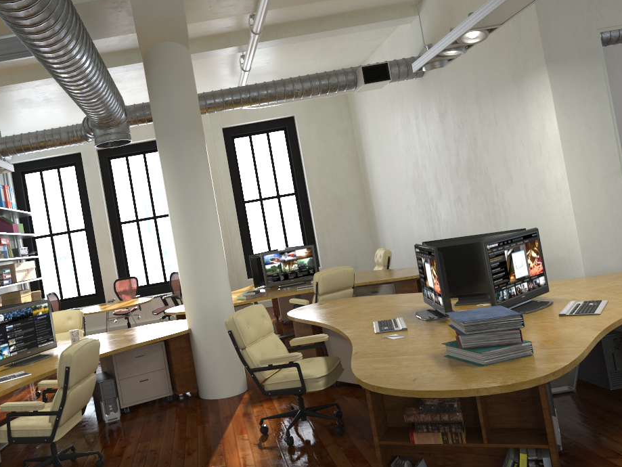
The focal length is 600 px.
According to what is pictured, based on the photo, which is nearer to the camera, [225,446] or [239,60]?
[225,446]

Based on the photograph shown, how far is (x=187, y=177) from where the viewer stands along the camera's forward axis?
6.04 meters

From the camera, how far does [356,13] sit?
8.77m

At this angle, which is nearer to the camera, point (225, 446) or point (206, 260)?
point (225, 446)

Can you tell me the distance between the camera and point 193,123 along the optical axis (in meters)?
6.12

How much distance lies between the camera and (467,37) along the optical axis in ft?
17.0

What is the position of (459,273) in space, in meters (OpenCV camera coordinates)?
(1.21, 0.34, 5.35)

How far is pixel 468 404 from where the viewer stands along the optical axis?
3492 millimetres

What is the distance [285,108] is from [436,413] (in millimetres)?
10382

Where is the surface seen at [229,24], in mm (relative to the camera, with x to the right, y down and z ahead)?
(-1084, -2817, 8005)

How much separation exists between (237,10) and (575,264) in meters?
4.44

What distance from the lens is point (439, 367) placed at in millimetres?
3418

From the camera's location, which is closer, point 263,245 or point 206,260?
point 206,260

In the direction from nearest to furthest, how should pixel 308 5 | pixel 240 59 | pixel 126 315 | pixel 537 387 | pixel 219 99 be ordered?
pixel 537 387 → pixel 308 5 → pixel 219 99 → pixel 240 59 → pixel 126 315

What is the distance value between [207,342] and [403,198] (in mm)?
5846

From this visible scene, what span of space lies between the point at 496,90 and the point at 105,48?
495cm

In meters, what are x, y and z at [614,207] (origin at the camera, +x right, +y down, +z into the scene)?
(2.90, -0.26, 6.54)

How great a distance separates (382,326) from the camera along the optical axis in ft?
15.6

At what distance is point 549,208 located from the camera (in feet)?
22.4

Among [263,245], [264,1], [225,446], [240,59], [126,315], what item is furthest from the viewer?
[263,245]

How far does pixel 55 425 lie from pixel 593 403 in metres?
3.87

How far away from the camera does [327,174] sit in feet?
43.0

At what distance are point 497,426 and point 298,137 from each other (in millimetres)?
10148
